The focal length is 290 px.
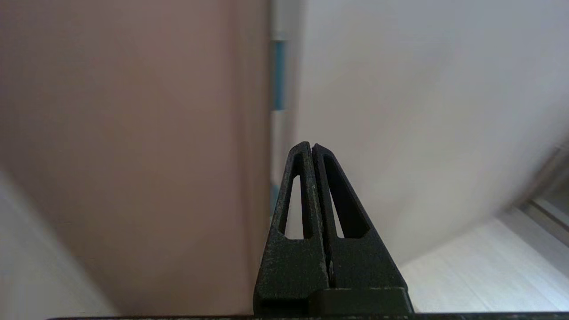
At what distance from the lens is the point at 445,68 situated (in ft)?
1.38

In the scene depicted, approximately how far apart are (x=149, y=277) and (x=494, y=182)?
0.91 meters

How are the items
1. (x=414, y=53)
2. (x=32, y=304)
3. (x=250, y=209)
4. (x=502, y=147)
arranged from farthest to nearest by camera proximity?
(x=502, y=147) → (x=250, y=209) → (x=414, y=53) → (x=32, y=304)

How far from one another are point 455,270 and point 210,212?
0.82 meters

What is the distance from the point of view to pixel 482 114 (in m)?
0.55

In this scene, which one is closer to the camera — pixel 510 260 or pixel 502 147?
pixel 502 147

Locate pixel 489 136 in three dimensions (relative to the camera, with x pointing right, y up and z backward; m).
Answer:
(0.442, 0.059, -0.622)

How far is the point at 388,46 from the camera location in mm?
347

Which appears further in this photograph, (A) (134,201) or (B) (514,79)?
(B) (514,79)

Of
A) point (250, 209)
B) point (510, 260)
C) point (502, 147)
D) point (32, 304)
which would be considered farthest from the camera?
point (510, 260)

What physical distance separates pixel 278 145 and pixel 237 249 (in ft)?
0.86

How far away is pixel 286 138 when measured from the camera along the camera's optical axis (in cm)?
39.0

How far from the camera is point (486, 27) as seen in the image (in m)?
0.40

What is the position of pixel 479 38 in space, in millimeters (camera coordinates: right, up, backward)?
(278, 179, -411)

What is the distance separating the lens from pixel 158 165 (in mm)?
385

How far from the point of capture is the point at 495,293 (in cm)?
85.3

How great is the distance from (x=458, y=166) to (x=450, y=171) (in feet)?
0.07

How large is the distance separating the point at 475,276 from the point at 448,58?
0.78m

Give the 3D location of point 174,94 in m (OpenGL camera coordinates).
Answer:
(-0.131, 0.082, -0.339)

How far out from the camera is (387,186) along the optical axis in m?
0.56

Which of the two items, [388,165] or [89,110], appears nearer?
[89,110]

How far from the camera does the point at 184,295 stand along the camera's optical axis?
0.60 metres

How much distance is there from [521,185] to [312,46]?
102.7cm
